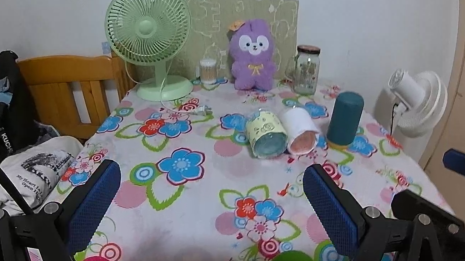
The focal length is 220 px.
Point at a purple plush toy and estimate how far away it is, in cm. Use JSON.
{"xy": [253, 42], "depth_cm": 63.2}
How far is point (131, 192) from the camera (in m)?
0.306
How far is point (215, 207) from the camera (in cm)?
28.4
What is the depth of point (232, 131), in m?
0.462
